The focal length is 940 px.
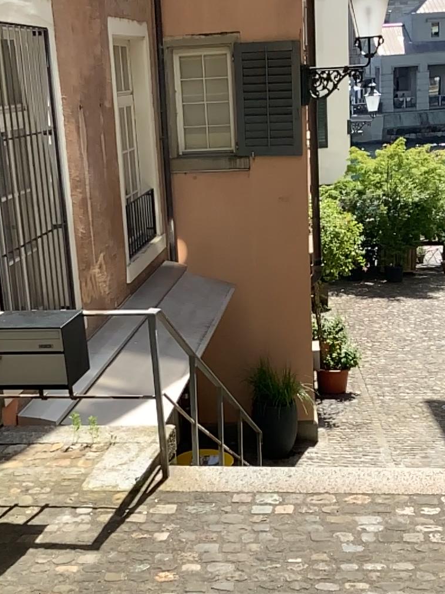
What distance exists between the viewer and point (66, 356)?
4516 millimetres

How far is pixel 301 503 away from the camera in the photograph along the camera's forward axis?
4.41 metres

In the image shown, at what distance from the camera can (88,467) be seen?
193 inches

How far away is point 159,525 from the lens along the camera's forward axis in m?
4.25

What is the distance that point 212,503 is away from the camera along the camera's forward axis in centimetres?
444

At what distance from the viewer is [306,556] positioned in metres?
3.91

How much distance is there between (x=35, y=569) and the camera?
12.9 ft
